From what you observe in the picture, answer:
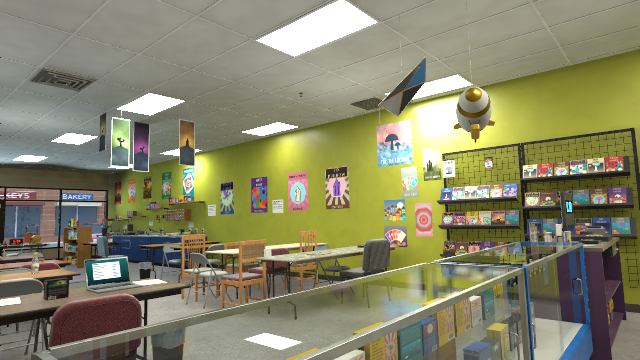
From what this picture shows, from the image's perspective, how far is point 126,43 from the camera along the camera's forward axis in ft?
14.22

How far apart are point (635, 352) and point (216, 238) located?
8997 mm

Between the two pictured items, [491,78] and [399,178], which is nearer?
[491,78]

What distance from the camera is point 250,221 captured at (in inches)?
378.57

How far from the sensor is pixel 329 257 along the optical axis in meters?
5.37

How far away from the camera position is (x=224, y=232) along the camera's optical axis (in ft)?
33.76

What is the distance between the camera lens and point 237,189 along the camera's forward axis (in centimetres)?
1002.9

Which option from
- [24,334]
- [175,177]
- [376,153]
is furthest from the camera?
[175,177]

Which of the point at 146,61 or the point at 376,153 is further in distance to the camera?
the point at 376,153

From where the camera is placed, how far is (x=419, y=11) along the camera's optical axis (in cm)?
382.9

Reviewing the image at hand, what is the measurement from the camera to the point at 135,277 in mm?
9091

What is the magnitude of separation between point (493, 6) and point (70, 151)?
10813 mm

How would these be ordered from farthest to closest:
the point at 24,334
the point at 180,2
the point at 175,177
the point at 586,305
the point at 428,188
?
the point at 175,177 → the point at 428,188 → the point at 24,334 → the point at 180,2 → the point at 586,305

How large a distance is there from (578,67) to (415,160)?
2647 millimetres

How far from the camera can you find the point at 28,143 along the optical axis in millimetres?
9381

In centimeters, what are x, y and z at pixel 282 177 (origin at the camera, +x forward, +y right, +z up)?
(895.6, -85.8, 5.7)

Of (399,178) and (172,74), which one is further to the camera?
(399,178)

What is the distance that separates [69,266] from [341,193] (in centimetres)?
940.0

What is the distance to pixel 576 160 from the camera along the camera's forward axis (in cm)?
516.8

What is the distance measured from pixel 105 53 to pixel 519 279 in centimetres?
480.5

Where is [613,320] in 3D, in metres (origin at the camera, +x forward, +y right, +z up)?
(4.141, 3.105, -1.487)

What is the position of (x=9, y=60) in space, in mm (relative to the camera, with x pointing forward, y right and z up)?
(4691, -3722, 1432)

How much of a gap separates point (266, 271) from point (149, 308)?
1762 mm
